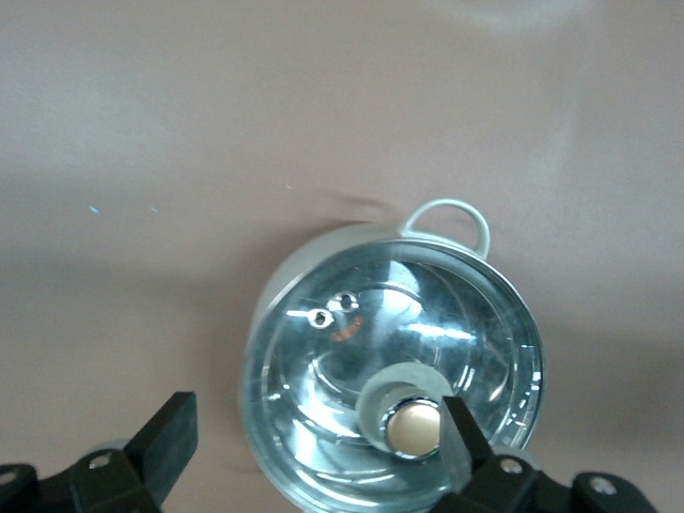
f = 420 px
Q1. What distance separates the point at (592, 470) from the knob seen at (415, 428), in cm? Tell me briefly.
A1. About 39.0 cm, straight-line.

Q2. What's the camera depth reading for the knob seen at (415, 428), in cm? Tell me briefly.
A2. Looks like 25.8 cm.

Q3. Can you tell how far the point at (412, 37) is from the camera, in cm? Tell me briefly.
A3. 41.2 cm, roughly.

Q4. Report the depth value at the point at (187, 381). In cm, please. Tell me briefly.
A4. Approximately 43.6 cm.

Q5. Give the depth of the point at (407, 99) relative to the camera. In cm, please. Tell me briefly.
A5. Estimated at 42.0 cm.

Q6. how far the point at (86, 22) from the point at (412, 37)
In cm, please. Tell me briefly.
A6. My estimate is 30.7 cm.

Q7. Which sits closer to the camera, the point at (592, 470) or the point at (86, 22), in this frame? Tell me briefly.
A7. That would be the point at (86, 22).

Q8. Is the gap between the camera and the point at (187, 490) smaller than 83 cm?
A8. yes

